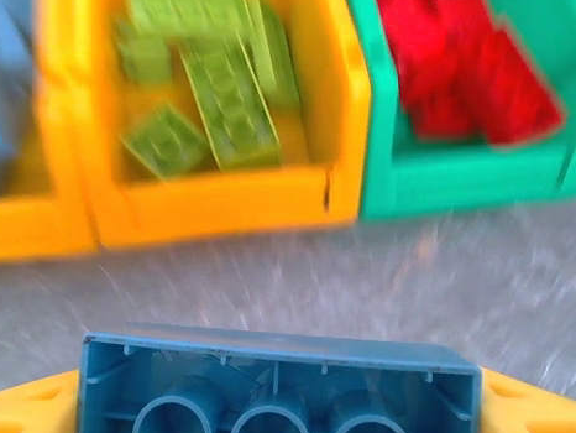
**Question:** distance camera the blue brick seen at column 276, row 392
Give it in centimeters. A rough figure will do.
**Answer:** 9 cm

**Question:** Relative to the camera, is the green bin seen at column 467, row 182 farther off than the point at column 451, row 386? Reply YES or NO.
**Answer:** YES

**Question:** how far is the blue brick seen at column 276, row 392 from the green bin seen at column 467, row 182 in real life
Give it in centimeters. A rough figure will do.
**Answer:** 18 cm

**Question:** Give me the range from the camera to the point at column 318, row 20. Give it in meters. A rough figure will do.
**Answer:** 0.23 m

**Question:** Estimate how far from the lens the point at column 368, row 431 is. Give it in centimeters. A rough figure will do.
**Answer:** 9 cm

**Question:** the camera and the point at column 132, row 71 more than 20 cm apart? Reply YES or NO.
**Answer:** YES

